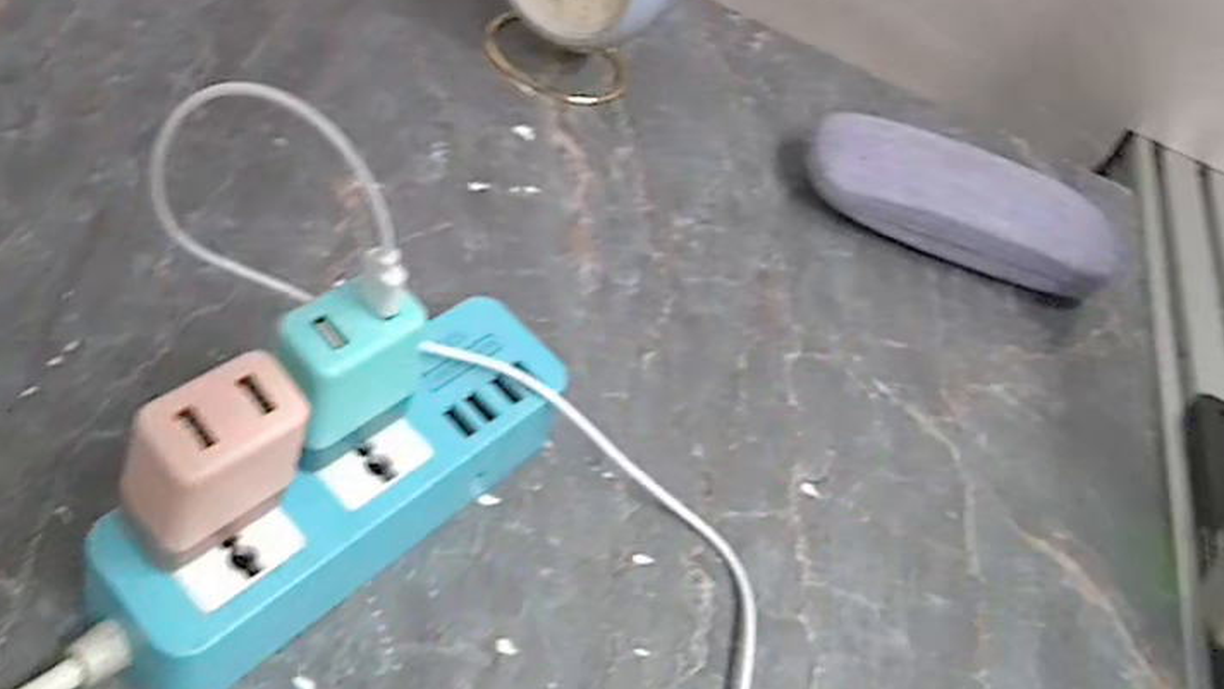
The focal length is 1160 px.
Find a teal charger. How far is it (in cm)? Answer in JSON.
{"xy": [353, 371], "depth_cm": 33.0}
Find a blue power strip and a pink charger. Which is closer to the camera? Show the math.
Blue power strip: at (291, 586), depth: about 32.6 cm
Pink charger: at (212, 471), depth: about 29.3 cm
Compare the depths: 29.3 < 32.6
Closer: pink charger
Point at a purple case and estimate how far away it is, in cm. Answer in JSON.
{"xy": [958, 205], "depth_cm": 55.6}
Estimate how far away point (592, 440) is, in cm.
42.9
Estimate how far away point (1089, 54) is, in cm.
70.7
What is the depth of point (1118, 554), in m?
0.466
